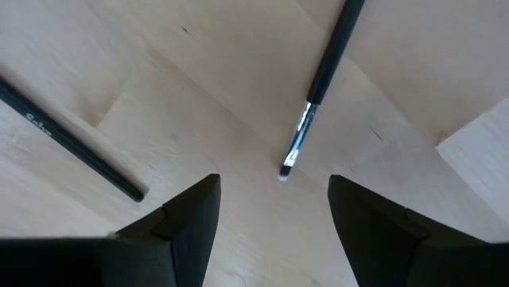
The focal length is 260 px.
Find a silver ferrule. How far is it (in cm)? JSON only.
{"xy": [310, 108], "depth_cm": 10.6}
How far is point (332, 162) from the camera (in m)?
0.118
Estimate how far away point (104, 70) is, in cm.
10.5
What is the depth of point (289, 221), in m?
0.135
